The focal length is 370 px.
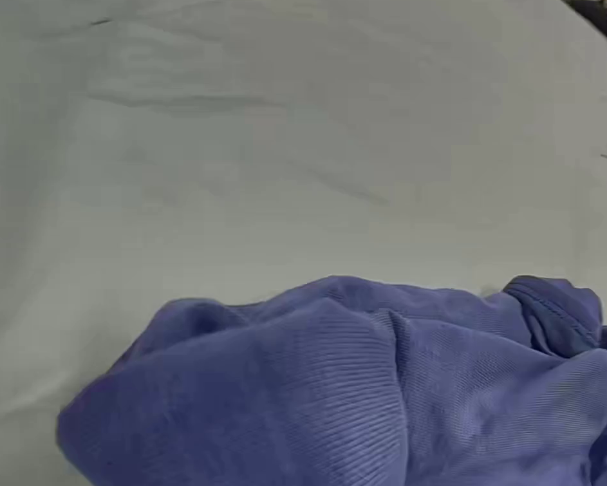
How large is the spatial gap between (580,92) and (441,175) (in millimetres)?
337

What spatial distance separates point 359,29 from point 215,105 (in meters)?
0.14

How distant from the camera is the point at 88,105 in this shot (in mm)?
156

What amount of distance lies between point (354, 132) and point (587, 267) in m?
0.18

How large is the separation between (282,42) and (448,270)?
16.4 cm

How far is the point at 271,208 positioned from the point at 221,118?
55 mm

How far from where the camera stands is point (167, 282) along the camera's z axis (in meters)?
0.13

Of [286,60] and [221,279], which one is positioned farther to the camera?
[286,60]

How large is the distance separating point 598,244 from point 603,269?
2.2cm

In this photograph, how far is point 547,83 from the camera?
0.31m

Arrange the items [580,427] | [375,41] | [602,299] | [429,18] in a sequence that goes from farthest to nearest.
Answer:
1. [429,18]
2. [375,41]
3. [602,299]
4. [580,427]

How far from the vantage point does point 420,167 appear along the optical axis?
18.8 cm

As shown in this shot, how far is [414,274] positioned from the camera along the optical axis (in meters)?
0.16

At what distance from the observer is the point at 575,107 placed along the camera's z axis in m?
0.31

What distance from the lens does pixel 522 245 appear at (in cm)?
18.7

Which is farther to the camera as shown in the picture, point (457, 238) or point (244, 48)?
point (244, 48)

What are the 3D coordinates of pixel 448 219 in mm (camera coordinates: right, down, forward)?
(72, -14, 177)

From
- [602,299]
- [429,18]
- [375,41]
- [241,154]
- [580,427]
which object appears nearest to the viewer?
[580,427]

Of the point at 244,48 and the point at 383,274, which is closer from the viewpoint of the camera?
the point at 383,274

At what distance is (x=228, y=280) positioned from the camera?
0.13m

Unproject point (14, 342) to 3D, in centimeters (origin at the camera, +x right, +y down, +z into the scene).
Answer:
(-10.5, 2.9, 10.3)

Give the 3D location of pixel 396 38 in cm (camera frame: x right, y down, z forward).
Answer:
(6.4, -15.7, 24.8)

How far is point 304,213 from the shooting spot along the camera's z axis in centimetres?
15.6
